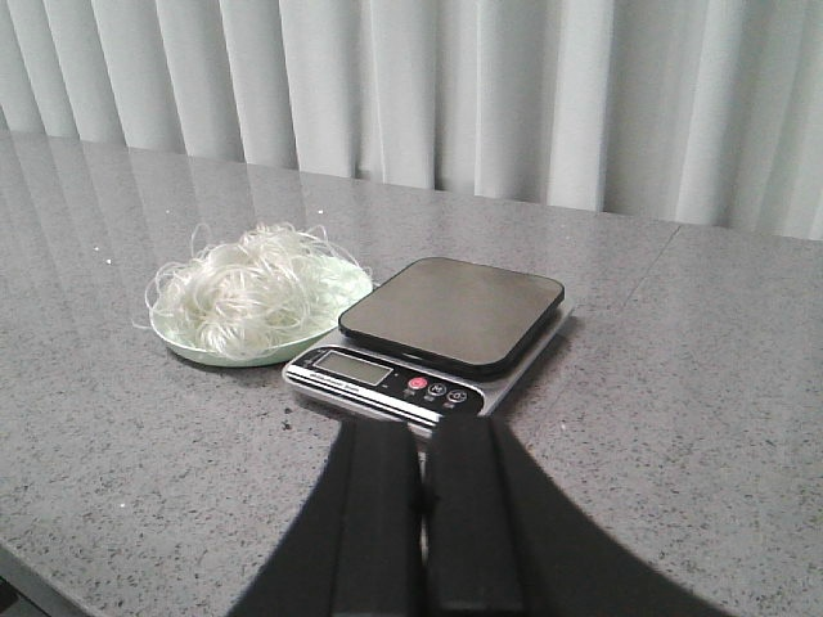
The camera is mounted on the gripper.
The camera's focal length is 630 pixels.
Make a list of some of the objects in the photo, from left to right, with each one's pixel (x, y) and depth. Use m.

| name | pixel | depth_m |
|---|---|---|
| white noodle pile | [273, 287] | 0.482 |
| pale green plate | [286, 352] | 0.471 |
| digital kitchen scale | [441, 337] | 0.441 |

